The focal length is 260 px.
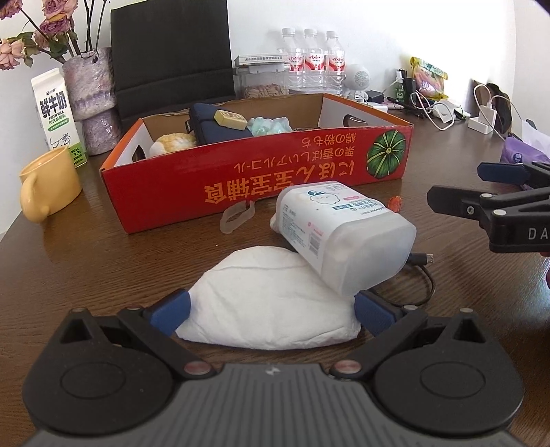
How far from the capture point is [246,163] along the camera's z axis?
0.219 meters

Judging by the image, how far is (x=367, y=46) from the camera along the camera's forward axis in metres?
0.601

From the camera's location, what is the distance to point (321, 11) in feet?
1.665

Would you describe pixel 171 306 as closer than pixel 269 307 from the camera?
Yes

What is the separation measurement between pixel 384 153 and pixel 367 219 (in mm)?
158

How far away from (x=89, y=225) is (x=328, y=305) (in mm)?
271

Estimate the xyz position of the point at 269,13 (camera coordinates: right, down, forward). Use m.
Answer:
(-0.011, -0.555, 0.485)

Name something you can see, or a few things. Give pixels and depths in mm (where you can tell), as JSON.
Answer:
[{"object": "black cable", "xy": [417, 259]}, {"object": "red cardboard box", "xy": [261, 178], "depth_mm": 234}, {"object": "white folded cloth", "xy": [267, 309], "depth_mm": 138}, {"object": "white plastic container", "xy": [343, 233], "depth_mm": 132}]

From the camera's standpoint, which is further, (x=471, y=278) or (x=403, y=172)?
(x=403, y=172)

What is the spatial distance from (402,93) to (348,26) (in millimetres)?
279

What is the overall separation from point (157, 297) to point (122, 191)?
0.100m

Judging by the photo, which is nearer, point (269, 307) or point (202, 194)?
point (269, 307)

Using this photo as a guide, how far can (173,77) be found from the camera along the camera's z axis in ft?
1.431

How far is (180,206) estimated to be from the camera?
0.224 metres

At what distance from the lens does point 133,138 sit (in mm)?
283

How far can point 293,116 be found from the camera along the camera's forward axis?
432 mm

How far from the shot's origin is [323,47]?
1.825ft

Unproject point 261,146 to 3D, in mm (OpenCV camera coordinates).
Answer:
(-10, -71, 213)
